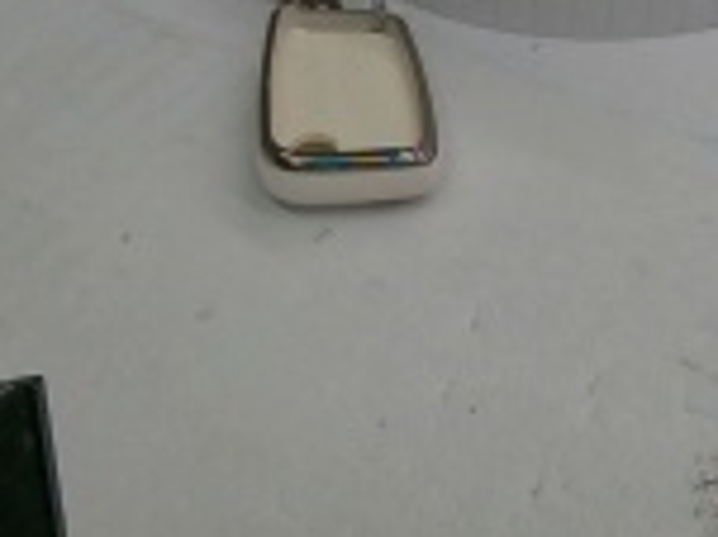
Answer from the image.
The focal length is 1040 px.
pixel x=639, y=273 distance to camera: 21.7 cm.
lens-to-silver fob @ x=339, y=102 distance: 24.5 cm.
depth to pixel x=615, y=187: 23.7 cm.
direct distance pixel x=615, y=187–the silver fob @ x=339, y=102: 6.7 cm.
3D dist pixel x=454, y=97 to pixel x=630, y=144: 4.6 cm.
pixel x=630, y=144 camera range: 24.8 cm.
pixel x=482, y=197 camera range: 23.8 cm.
